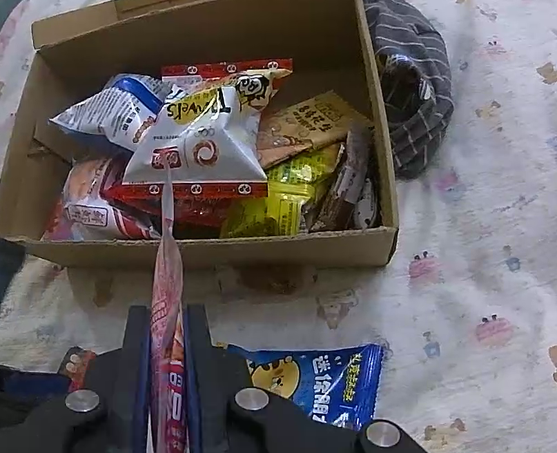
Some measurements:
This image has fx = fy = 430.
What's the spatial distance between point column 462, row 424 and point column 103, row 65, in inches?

15.2 in

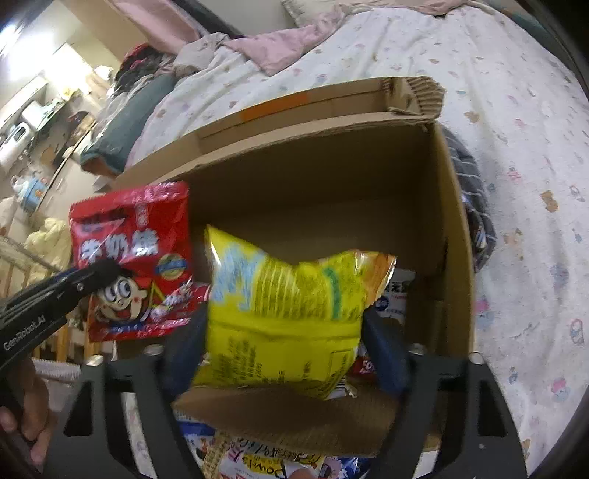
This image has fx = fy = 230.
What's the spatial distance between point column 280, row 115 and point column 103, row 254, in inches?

10.3 in

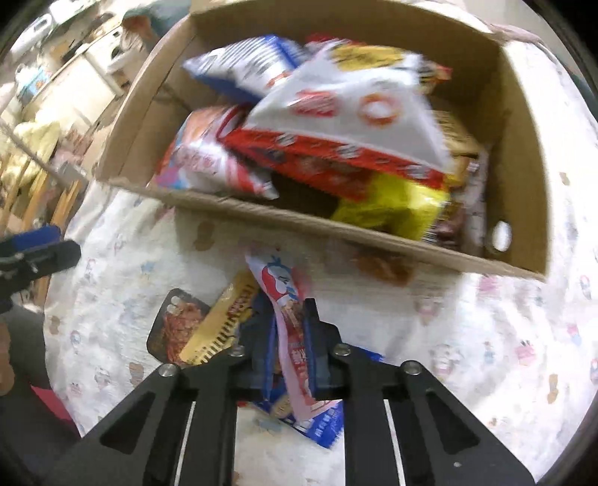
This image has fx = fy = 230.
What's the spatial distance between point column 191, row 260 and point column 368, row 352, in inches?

6.1 in

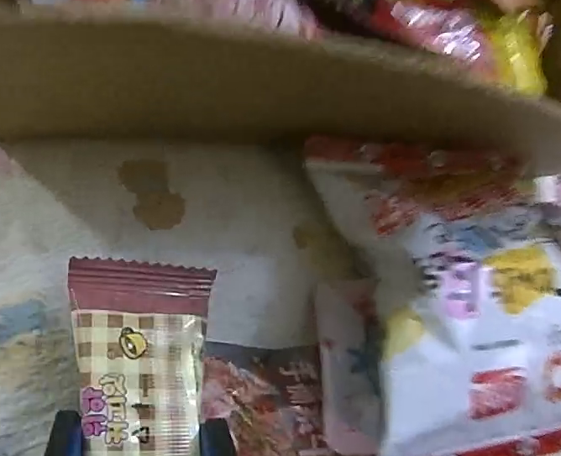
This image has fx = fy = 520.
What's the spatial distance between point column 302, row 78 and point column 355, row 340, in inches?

3.4 in

